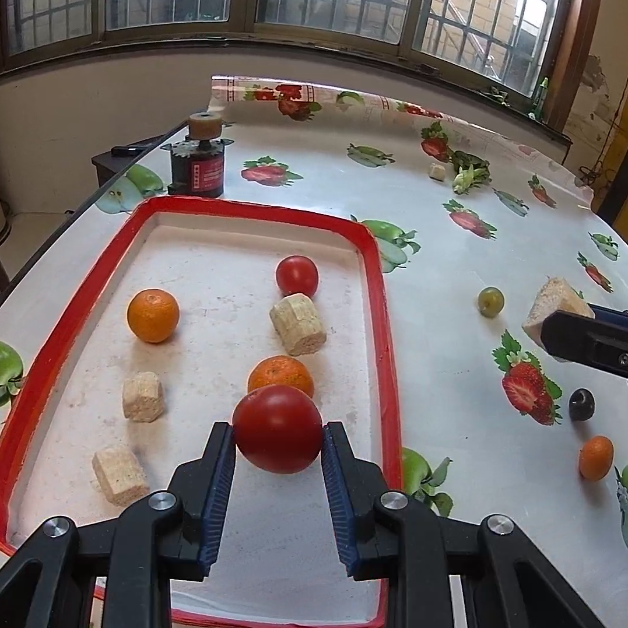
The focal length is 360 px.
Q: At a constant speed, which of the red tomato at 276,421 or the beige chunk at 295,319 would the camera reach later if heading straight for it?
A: the beige chunk
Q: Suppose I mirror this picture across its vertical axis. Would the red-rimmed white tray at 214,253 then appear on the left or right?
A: right
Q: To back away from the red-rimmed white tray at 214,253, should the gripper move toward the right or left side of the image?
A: right
